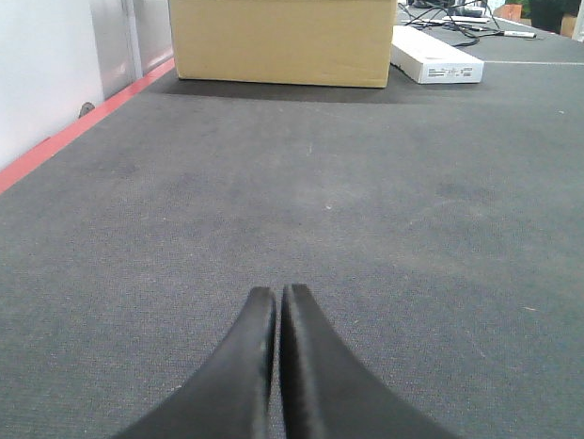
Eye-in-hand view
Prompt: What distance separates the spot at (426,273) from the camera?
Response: About 0.409 metres.

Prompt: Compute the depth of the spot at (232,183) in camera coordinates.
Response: Around 0.561 metres.

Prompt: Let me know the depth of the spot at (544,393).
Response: The depth is 0.304 metres.

